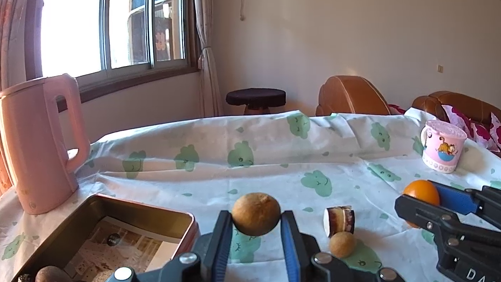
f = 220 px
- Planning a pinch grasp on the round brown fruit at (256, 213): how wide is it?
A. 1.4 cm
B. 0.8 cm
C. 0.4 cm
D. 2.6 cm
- D. 2.6 cm
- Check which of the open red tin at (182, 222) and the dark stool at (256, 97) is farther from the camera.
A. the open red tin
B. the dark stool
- B. the dark stool
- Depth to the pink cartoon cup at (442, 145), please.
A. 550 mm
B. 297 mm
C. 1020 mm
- B. 297 mm
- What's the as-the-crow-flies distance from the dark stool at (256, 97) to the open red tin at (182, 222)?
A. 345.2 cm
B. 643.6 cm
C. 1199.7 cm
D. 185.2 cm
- D. 185.2 cm
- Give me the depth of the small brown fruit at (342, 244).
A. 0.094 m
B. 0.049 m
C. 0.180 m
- C. 0.180 m
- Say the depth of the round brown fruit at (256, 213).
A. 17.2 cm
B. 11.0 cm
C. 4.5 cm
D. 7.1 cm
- B. 11.0 cm
